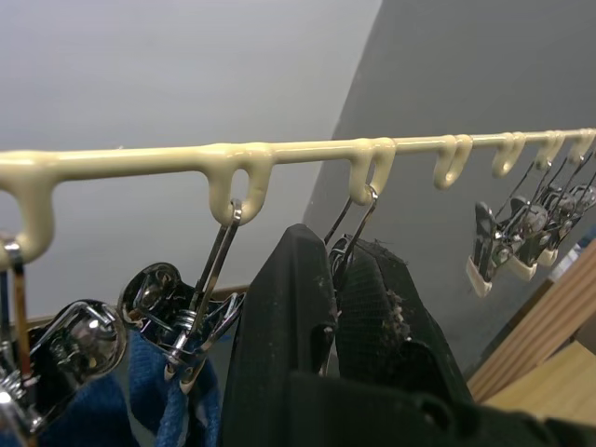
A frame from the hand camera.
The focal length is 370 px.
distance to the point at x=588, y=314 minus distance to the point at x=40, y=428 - 30cm
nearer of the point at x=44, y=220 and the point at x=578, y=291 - the point at x=44, y=220
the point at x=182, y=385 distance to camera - 9cm
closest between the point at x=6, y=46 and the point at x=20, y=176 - the point at x=20, y=176
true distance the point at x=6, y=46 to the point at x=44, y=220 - 72cm
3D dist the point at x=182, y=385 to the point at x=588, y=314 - 45cm
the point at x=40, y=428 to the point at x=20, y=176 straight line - 7cm
